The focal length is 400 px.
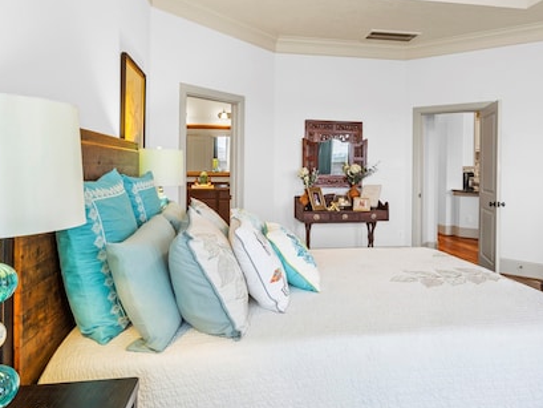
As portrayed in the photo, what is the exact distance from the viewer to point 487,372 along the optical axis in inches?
54.6

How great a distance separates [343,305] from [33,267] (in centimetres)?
115

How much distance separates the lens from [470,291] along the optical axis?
1.88 metres

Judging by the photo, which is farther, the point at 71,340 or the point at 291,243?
the point at 291,243

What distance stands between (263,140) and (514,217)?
298 centimetres

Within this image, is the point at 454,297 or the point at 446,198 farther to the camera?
the point at 446,198

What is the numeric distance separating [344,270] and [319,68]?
317 centimetres

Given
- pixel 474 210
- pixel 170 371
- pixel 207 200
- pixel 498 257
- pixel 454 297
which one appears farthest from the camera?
pixel 474 210

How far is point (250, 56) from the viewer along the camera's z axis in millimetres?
4380

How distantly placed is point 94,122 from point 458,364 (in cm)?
208

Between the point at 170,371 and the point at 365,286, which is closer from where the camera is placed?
the point at 170,371

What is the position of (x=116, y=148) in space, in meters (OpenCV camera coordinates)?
(-0.82, -0.30, 2.20)

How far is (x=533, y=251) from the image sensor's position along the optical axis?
429 cm

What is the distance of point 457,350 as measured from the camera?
1.41m

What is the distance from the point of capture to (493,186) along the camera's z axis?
4230 mm

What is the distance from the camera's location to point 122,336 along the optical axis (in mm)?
1460

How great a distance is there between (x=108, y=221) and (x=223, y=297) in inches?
20.6

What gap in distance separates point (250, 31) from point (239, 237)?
3294 mm

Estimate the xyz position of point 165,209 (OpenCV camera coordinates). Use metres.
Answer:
(-0.58, 0.02, 2.30)

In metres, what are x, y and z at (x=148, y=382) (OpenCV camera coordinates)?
(-0.37, 0.54, 1.31)

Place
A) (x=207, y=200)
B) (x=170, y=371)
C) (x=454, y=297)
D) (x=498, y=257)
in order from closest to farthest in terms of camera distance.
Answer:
1. (x=170, y=371)
2. (x=454, y=297)
3. (x=498, y=257)
4. (x=207, y=200)

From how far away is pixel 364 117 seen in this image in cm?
484

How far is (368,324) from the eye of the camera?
1.52m
